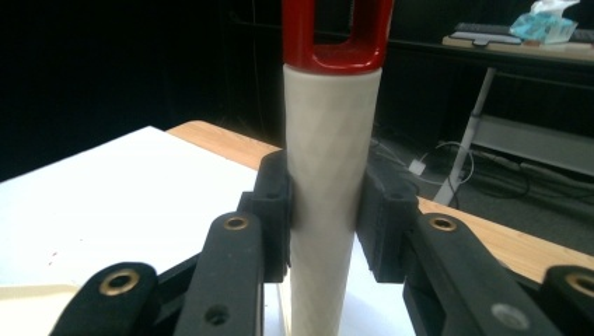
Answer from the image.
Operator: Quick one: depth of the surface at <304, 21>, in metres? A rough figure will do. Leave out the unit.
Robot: 0.07
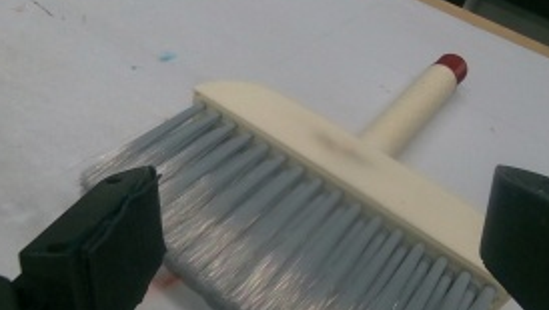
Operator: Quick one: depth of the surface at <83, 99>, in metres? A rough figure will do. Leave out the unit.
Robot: 0.22
